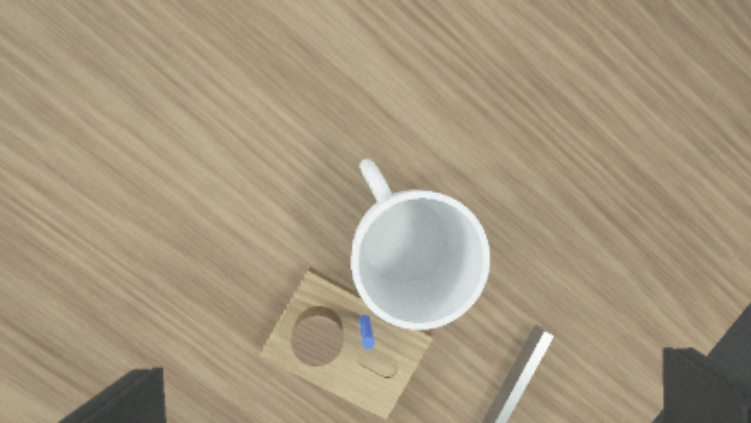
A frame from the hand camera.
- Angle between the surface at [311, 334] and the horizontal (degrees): 0
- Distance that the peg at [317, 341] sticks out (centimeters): 2.7
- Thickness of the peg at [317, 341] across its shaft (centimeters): 3.7
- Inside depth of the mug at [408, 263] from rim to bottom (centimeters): 8.5
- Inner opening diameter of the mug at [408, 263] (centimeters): 8.1
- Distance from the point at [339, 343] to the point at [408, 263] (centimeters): 8.3
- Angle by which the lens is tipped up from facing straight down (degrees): 7
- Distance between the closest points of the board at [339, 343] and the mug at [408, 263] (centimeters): 1.5
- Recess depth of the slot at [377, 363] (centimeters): 0.3
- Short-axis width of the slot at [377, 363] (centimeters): 1.5
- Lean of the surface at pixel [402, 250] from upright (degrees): 90
